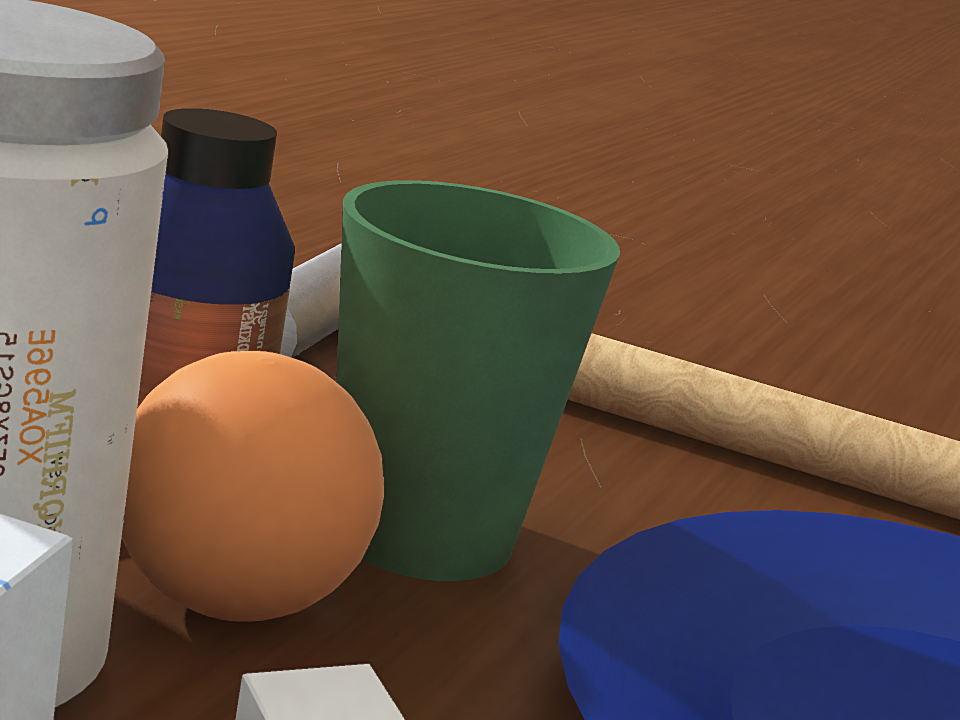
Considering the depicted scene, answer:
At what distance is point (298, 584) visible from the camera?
0.372 metres

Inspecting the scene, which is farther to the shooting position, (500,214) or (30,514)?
(500,214)

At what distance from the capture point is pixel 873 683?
0.418m

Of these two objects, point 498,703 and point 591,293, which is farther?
point 591,293

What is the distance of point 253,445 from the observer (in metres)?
0.362

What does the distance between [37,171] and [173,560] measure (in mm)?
111

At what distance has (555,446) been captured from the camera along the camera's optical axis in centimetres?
53.3

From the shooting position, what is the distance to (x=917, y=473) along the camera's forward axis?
0.527 m

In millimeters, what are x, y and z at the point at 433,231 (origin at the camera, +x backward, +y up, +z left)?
(-456, 36, 13)

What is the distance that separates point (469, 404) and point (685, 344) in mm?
261

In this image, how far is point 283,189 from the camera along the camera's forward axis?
75.5 centimetres

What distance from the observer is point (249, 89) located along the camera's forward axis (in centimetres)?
93.3

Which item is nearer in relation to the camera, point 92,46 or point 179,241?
point 92,46

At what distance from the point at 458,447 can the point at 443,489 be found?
1.3cm

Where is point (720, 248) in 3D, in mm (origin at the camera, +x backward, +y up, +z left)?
(-801, 55, -119)

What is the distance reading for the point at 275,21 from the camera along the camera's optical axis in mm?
1146

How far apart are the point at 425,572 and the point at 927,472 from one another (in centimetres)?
18.6

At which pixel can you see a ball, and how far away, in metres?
(251, 486), 0.361 metres
